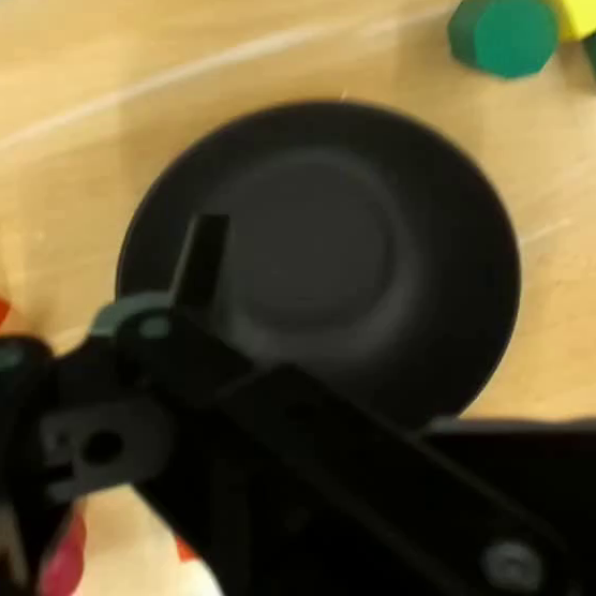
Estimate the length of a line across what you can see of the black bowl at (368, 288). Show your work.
True size ≈ 16.2 cm
Opposite edges: (171, 165), (514, 322)
Size in pixels = √((514 − 171)² + (322 − 165)²) = 377 px
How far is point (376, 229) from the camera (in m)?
0.385
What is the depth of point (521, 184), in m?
0.397
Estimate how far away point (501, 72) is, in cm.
34.0
